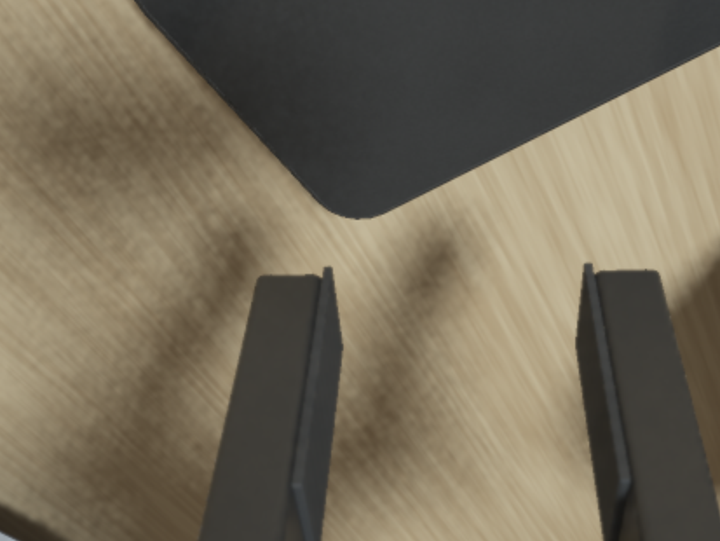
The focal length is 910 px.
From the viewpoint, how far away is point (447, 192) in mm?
198

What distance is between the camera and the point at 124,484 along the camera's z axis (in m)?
0.280

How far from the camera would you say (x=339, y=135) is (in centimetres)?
18.0

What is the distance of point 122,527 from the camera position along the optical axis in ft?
0.972

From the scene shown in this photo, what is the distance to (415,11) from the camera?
0.526 ft

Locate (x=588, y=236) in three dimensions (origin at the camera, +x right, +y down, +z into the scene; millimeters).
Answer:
(52, -8, 203)

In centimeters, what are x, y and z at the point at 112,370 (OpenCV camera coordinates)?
(-6.3, 2.5, 24.5)

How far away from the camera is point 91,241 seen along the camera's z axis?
8.46 inches

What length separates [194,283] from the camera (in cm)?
22.2

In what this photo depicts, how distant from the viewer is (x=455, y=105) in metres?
0.173

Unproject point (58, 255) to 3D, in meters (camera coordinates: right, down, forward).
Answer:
(-0.069, -0.004, 0.219)

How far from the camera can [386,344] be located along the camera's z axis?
232 millimetres
